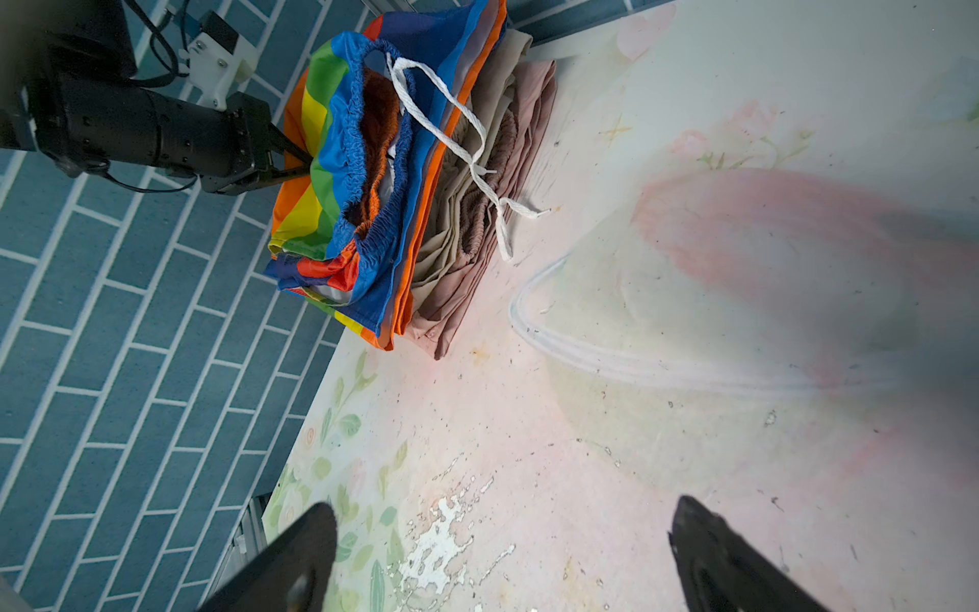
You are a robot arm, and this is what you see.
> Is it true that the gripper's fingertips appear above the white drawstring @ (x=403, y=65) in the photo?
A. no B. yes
A
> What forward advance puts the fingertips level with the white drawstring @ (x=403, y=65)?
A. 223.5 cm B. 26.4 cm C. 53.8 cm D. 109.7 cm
B
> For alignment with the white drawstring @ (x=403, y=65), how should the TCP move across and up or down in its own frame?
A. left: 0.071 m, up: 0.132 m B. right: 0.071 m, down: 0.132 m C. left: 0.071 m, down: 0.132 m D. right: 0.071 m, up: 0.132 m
A
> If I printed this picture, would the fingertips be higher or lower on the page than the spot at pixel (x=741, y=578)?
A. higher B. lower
A
